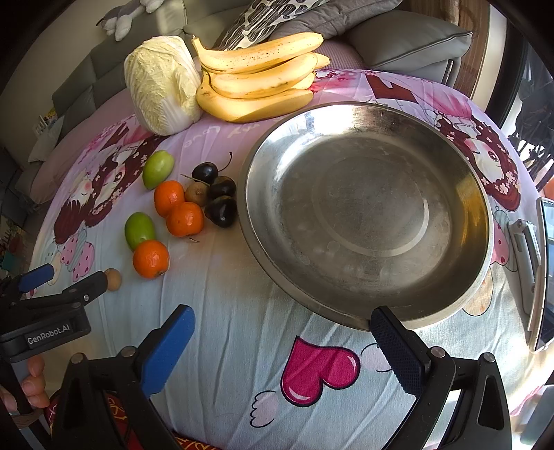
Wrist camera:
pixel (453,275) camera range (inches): 5.2
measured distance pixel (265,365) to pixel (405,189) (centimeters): 20.2
